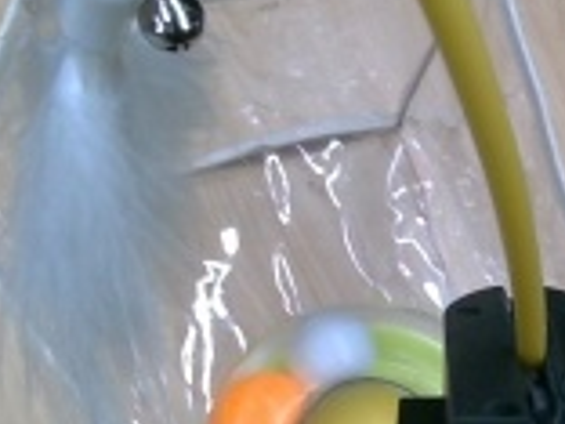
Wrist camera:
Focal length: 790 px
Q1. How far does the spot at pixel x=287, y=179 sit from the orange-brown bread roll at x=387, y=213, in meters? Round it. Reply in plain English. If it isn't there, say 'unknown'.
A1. unknown

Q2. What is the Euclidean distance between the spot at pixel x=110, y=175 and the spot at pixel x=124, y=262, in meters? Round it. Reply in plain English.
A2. About 0.05 m.

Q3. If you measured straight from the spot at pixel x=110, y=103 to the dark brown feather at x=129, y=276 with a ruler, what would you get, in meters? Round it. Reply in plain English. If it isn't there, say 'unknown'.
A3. unknown

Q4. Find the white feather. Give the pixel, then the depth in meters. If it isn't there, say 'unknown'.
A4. x=77, y=208, 0.47 m

